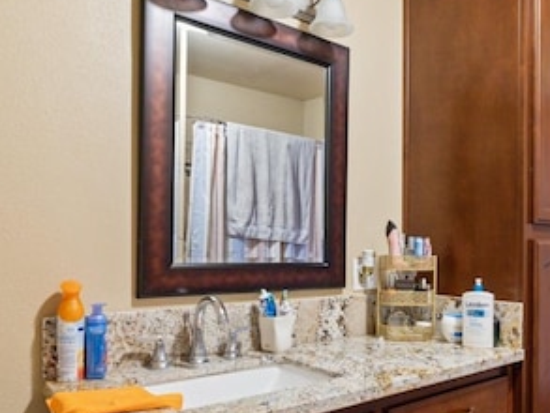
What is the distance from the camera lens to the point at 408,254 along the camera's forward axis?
177 cm

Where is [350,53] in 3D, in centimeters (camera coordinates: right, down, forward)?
(29, -55, 192)

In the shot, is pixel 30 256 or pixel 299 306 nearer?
pixel 30 256

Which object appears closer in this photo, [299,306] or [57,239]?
[57,239]

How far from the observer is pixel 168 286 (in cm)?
153

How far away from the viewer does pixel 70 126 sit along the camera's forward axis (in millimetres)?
1472

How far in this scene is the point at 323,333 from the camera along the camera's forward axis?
1.77m

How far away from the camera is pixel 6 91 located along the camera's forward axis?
1.41 meters

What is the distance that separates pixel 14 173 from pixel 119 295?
1.27 feet

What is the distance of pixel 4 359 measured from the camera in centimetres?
136

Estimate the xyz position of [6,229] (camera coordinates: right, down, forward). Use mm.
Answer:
(-620, 65, 1387)

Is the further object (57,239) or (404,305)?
(404,305)

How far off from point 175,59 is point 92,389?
902 millimetres

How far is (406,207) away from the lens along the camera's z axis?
2009 millimetres

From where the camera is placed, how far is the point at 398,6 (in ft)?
6.89

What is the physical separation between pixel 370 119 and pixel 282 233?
0.60 m

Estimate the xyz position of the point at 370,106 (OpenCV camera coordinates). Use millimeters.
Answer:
(376, -379, 1978)

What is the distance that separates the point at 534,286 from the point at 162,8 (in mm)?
1386

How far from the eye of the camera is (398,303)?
1733 millimetres

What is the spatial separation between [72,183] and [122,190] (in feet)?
0.40

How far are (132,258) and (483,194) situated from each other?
1.13 m
